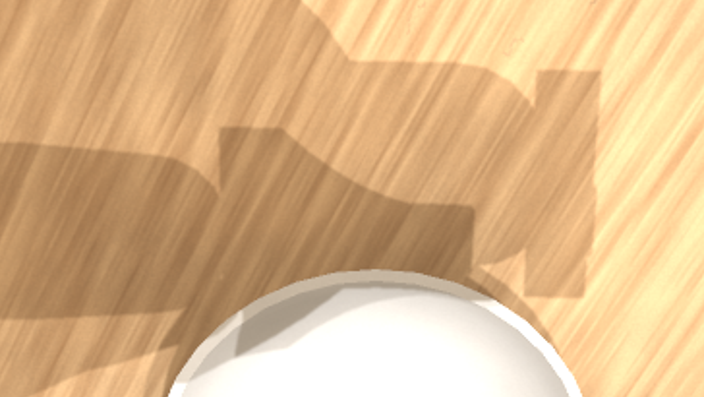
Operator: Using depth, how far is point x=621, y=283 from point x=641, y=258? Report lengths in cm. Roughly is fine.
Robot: 1 centimetre
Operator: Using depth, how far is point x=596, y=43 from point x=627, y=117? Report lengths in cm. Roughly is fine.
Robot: 2 centimetres
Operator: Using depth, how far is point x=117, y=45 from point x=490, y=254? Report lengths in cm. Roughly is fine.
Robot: 11 centimetres
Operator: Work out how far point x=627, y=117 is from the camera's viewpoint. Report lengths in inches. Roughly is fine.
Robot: 9 inches
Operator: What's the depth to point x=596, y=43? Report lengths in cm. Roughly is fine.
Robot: 21 centimetres
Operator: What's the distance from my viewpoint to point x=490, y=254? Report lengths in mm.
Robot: 229 millimetres
